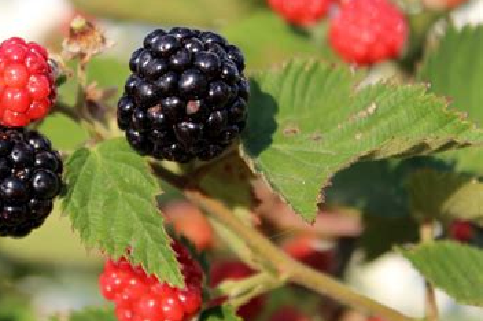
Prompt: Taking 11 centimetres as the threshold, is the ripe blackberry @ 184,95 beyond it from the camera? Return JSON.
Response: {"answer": true}

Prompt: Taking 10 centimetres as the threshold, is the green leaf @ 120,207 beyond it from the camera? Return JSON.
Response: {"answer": true}

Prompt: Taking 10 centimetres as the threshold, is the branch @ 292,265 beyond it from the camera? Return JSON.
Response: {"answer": true}

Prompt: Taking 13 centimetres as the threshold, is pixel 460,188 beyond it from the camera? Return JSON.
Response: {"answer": true}

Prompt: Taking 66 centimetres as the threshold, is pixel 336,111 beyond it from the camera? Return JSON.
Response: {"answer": false}

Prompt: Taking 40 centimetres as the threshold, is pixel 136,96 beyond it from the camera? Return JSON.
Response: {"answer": false}

